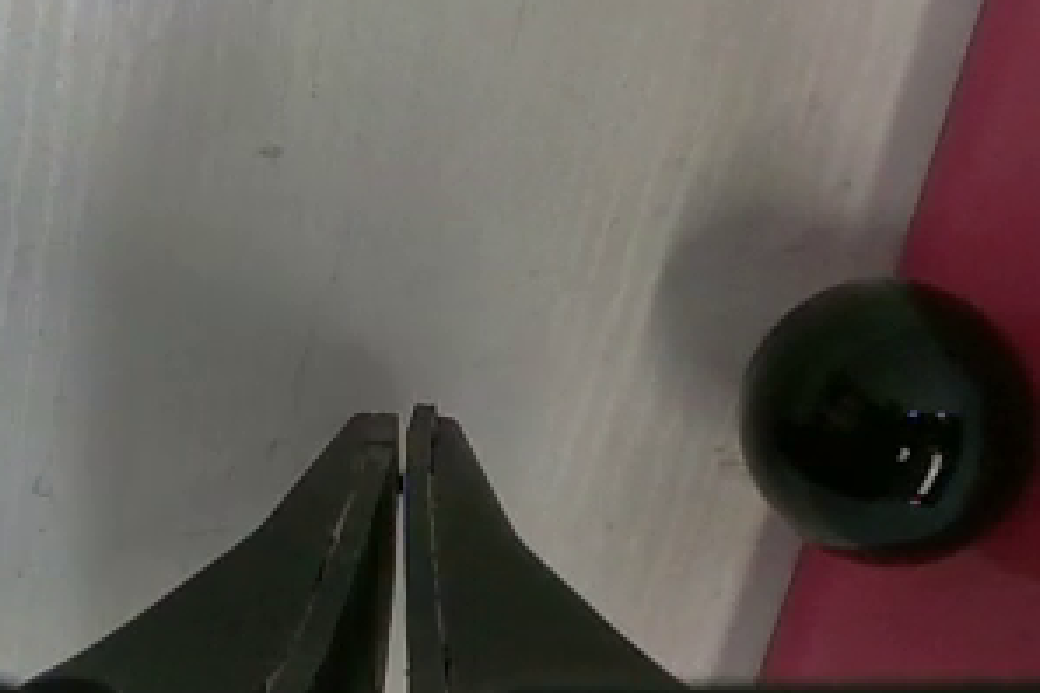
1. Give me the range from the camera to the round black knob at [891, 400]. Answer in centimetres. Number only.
13.6
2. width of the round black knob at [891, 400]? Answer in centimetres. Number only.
2.9
